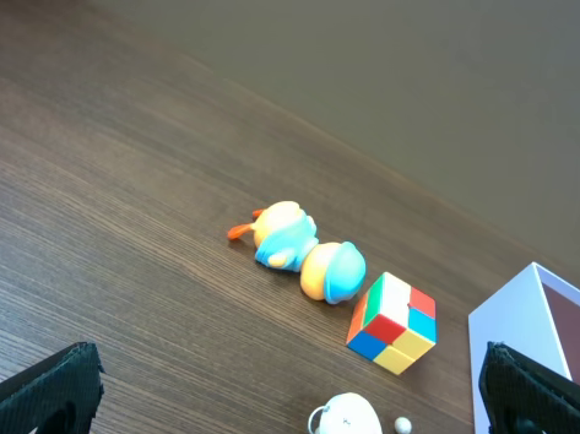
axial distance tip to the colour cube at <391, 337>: 0.161 meters
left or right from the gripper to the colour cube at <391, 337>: Right
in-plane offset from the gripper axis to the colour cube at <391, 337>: 0.075 meters right, then 0.140 meters down
